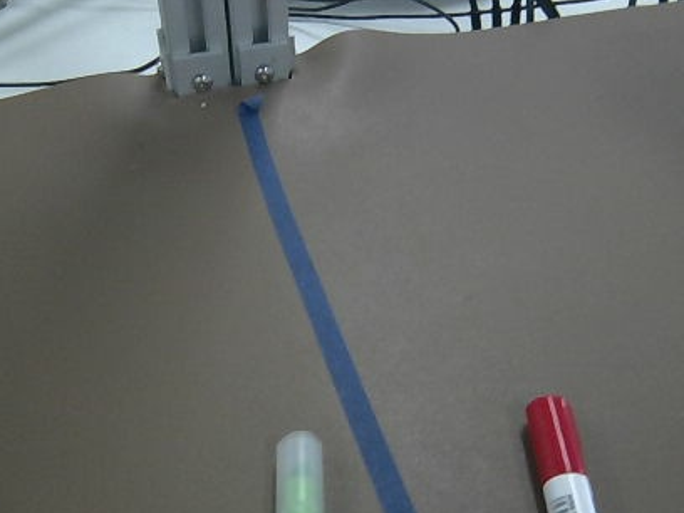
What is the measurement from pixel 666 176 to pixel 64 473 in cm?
30.2

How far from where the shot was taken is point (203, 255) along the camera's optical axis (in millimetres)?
338

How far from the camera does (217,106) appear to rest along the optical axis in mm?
409

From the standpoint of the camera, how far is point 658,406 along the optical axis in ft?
0.937

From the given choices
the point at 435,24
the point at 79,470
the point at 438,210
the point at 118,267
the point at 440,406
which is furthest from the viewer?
the point at 435,24

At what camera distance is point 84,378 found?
0.290 m

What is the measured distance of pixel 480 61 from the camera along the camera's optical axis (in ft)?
1.490

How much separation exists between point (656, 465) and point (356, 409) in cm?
10.7

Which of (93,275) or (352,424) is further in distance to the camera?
(93,275)

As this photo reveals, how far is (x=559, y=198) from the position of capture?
369 millimetres

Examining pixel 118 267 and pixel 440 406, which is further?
pixel 118 267

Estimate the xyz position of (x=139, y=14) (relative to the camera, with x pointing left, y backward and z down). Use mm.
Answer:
(179, -703, -214)

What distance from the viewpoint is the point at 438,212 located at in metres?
0.361

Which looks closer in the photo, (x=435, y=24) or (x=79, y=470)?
(x=79, y=470)

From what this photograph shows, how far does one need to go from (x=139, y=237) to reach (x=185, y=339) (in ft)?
0.209

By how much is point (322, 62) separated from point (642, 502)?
285mm

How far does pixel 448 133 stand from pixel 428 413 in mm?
174

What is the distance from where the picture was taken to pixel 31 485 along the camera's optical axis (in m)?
0.259

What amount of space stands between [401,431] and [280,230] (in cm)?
11.5

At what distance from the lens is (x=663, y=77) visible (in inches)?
17.53

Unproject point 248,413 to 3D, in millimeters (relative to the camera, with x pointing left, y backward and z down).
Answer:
(34, -281, 57)

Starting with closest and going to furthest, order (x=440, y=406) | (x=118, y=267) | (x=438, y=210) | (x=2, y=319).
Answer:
(x=440, y=406) < (x=2, y=319) < (x=118, y=267) < (x=438, y=210)

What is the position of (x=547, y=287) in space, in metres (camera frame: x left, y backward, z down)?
(-0.087, -0.328, 0.013)
